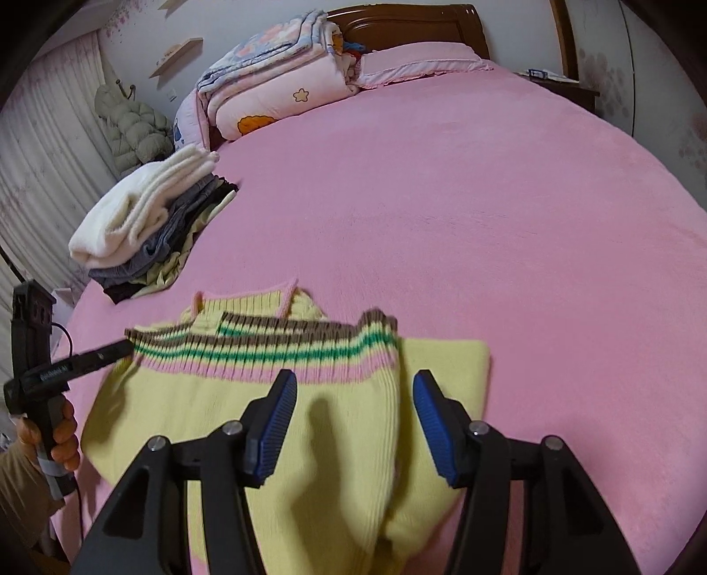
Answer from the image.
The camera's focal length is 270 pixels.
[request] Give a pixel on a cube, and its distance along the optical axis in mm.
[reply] Not in frame.
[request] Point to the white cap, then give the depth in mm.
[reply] Can't see any white cap.
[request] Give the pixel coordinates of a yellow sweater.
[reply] (214, 402)
